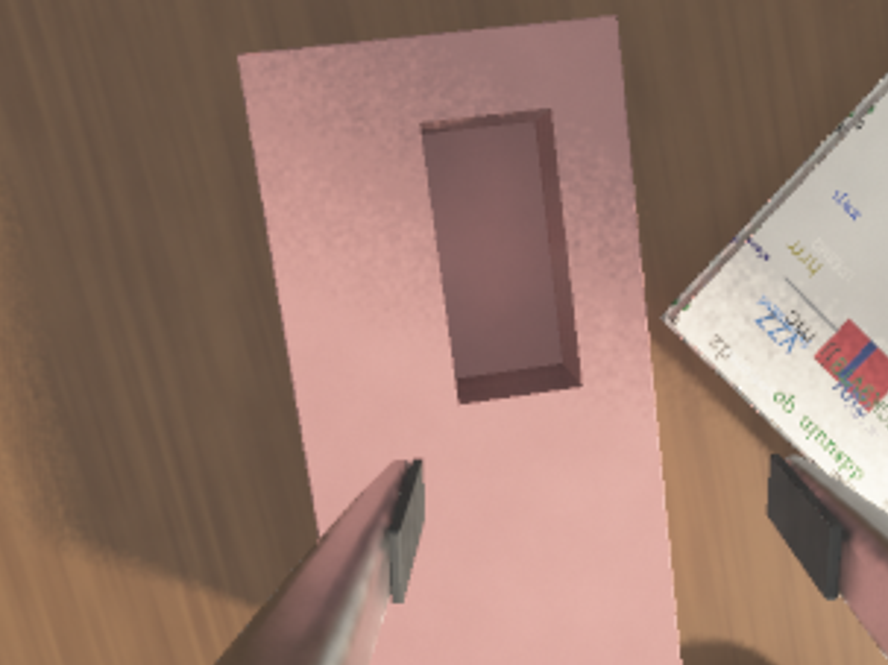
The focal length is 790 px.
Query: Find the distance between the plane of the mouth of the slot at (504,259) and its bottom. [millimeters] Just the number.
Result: 32
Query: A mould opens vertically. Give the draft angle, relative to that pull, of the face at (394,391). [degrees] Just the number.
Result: 90
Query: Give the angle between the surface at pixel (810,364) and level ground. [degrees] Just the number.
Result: 0
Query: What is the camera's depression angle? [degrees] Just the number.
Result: 81
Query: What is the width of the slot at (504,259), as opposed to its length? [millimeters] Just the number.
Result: 33
